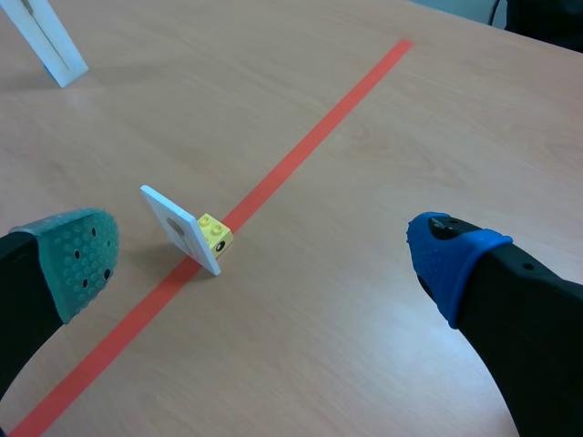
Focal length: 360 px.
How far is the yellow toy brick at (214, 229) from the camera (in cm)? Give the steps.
True size ~ 3.6 cm
Endpoints: (206, 214), (224, 247)
Apparent size = sqrt((224 - 206)**2 + (247 - 214)**2) = 38 px
Depth = focal length * true size / apparent size = 360 * 3.6 / 38 = 34.1 cm
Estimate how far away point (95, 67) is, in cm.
49.8
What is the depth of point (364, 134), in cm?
41.1
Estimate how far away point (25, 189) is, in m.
0.386
